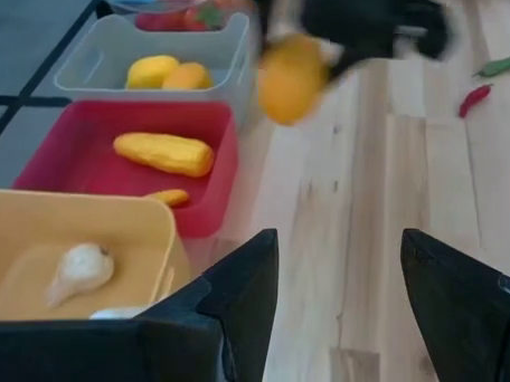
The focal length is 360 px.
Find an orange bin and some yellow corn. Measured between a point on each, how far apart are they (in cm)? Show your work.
Orange bin: at (13, 229), depth ≈ 33.0 cm
Yellow corn: at (177, 154), depth ≈ 36.8 cm
Difference in the image plane ≈ 15.6 cm
Depth difference = 36.8 − 33.0 = 3.8 cm
Straight-line distance = √(difference in the image plane² + depth difference²) = √(15.6² + 3.8²) = 16.1 cm
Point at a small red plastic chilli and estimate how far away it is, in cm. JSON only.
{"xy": [478, 95], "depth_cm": 42.2}
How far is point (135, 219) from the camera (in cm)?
30.6
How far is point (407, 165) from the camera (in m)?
0.385
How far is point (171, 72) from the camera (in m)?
0.430
